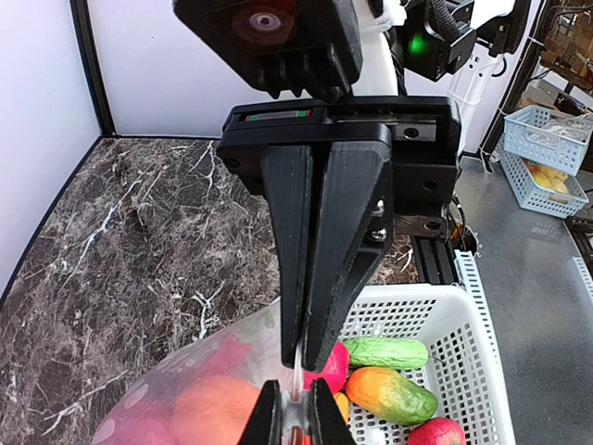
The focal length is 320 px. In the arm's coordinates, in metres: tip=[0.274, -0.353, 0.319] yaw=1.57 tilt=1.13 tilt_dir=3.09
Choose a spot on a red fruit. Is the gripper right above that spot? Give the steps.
Red fruit: pixel (439, 431)
Spot straight below the gripper: (296, 392)
Error right in the picture: about 0.182 m
Error up in the picture: about -0.018 m
Picture right, in the arm's axes = (cos(yaw), sin(yaw)) = (cos(1.57), sin(1.57)) = (0.001, 1.000)
Picture up, in the arm's axes = (-sin(yaw), cos(yaw)) = (-1.000, 0.001)
Move = error right * picture right + error up * picture up = 0.182 * (0.001, 1.000) + (-0.018) * (-1.000, 0.001) = (0.018, 0.182) m
Target = tip + move = (0.274, -0.353) + (0.018, 0.182) = (0.292, -0.171) m
Distance to move = sqrt(0.018^2 + 0.182^2) = 0.183 m
Lined up (within 0.02 m)? 0.183 >= 0.02, so no
